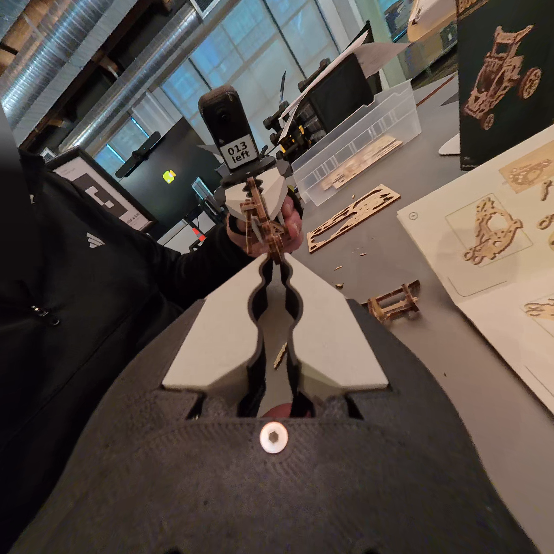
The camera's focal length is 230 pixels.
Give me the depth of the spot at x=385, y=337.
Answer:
It's about 0.078 m away.
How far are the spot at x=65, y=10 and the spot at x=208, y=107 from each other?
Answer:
I'd say 3.501 m.
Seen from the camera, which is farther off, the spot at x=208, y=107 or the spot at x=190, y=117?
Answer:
The spot at x=190, y=117 lies farther out.
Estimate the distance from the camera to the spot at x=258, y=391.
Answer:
That's 0.252 m.
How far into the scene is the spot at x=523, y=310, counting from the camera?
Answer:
About 0.148 m.
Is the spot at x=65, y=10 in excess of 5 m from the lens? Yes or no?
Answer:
No
